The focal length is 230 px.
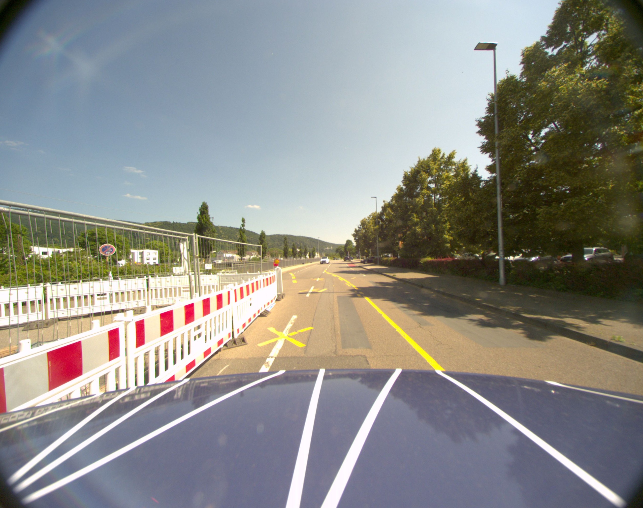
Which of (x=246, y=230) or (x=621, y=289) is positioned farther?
(x=246, y=230)

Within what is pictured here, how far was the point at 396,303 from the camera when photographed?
7891 millimetres

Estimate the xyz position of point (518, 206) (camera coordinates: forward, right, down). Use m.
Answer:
(10.03, 8.68, -2.21)

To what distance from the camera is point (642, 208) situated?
249 inches

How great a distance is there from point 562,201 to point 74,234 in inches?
549

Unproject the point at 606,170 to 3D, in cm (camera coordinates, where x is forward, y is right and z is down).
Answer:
(689, 865, -264)

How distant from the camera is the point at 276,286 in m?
8.97

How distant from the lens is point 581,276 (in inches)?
265

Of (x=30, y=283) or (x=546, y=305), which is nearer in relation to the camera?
(x=546, y=305)

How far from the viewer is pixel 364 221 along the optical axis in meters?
49.8

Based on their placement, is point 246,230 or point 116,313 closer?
point 116,313

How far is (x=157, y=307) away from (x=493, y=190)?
13.8m

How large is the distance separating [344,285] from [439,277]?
20.7 feet

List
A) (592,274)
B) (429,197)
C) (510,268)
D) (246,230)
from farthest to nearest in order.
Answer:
1. (246,230)
2. (429,197)
3. (510,268)
4. (592,274)

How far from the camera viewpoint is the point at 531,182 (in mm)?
8611

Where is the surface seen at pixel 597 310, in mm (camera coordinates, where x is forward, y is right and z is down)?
(5902, 7173, 1417)

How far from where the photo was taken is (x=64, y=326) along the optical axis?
250 inches

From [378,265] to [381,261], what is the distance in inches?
30.8

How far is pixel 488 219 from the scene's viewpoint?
10245 mm

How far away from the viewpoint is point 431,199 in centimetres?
2078

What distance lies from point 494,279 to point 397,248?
21903 millimetres

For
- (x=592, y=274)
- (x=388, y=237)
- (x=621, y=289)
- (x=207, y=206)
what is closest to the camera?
(x=621, y=289)

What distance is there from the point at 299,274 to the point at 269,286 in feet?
48.0
